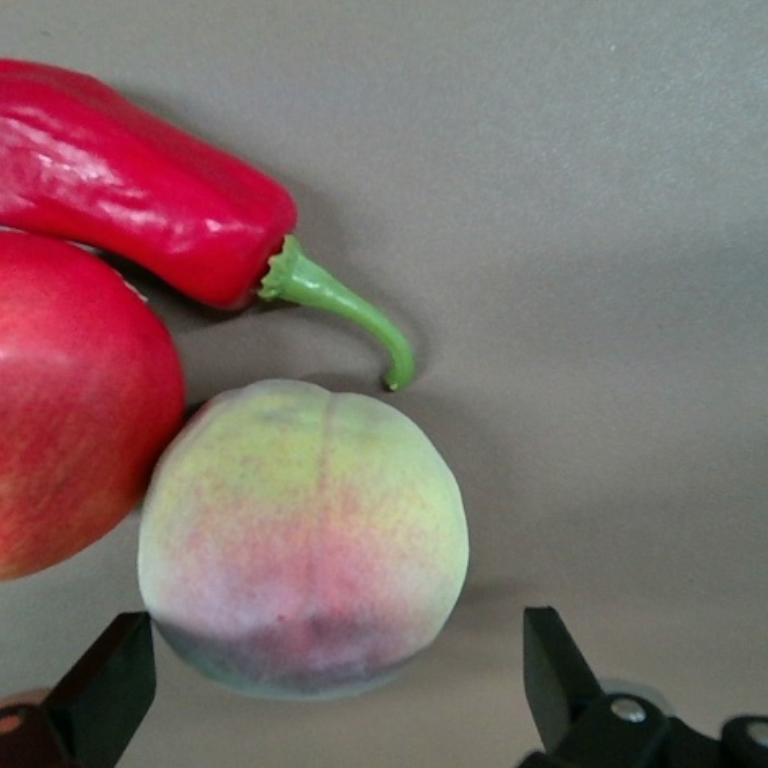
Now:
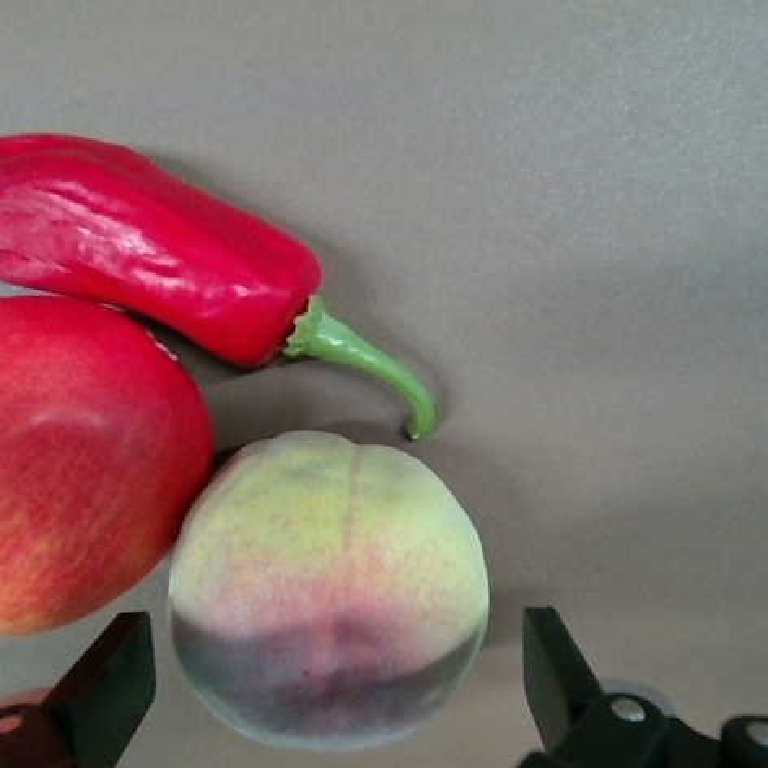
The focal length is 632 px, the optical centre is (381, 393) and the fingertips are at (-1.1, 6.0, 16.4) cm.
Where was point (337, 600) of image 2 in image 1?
[311, 542]
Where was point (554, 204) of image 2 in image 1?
[539, 151]
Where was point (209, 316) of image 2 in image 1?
[179, 251]
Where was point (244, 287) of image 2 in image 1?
[217, 221]
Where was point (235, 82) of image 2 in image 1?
[210, 15]
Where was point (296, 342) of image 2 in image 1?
[271, 284]
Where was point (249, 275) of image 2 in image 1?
[222, 210]
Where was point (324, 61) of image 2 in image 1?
out of view
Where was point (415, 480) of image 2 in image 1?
[392, 425]
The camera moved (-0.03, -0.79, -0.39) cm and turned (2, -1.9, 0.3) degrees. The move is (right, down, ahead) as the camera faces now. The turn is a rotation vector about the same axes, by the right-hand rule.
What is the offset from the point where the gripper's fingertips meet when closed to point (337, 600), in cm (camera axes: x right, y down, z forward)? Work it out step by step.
Same point in image 1: (311, 542)
Lens distortion: small
With the camera's turn undone = (311, 542) rotated by (-2, 1.9, -0.3) degrees = (332, 565)
Shift in y = 565 - 600 = -35 px
Pixels from centre = 565 - 393 = 172 px
Depth = (focal length * move down - pixels from centre * move ahead) / shift = (632 * (-0.79) - 172 * (-0.39)) / (-35) = (-499.28 - (-67.08)) / (-35) = -432.2 / (-35) = 12.3 cm
Right of the camera = (x - centre x) * depth / focal length = (337 - 381) * 12.3 / 632 = -0.9 cm
Down from the camera = (y - centre y) * depth / focal length = (600 - 393) * 12.3 / 632 = 4.0 cm
Offset = (right, down, depth) - fingertips = (-0.9, 4.0, 12.3) - (-1.1, 6.0, 16.4) = (0.2, -2.0, -4.1) cm
Is that point where the fingertips would close? no
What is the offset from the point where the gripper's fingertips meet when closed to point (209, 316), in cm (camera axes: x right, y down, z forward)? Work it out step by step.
Same point in image 1: (179, 251)
Lens distortion: small
With the camera's turn undone = (179, 251) rotated by (-2, 1.9, -0.3) degrees = (203, 276)
Shift in y = 276 - 316 = -40 px
Pixels from centre = 276 - 393 = -117 px
Depth = (focal length * move down - pixels from centre * move ahead) / shift = (632 * (-0.79) - (-117) * (-0.39)) / (-40) = (-499.28 - 45.63) / (-40) = -544.91 / (-40) = 13.6 cm
Right of the camera = (x - centre x) * depth / focal length = (209 - 381) * 13.6 / 632 = -3.7 cm
Down from the camera = (y - centre y) * depth / focal length = (316 - 393) * 13.6 / 632 = -1.7 cm
Offset = (right, down, depth) - fingertips = (-3.7, -1.7, 13.6) - (-1.1, 6.0, 16.4) = (-2.6, -7.7, -2.8) cm
Is that point where the fingertips would close? no
